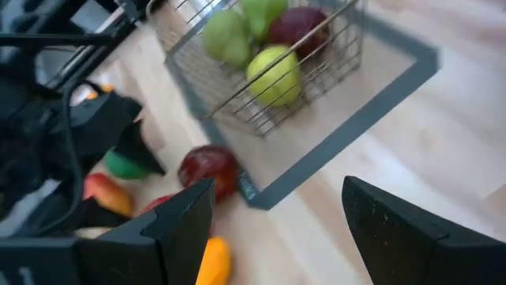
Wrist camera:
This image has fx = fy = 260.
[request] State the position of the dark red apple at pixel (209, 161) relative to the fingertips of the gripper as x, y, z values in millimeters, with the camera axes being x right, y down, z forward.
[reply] (-68, 0, 198)
